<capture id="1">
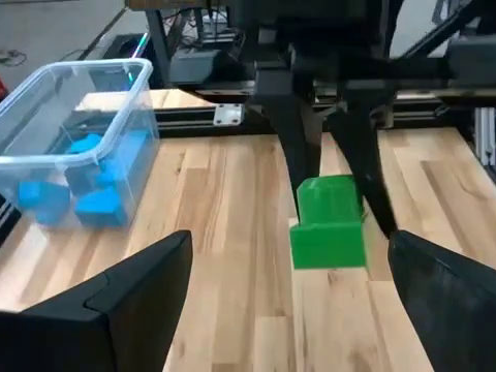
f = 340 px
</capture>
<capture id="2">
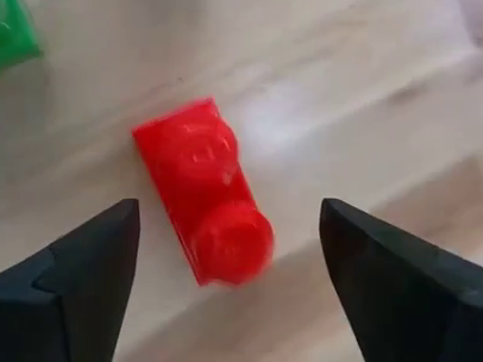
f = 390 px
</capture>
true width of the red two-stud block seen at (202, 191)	0.028m
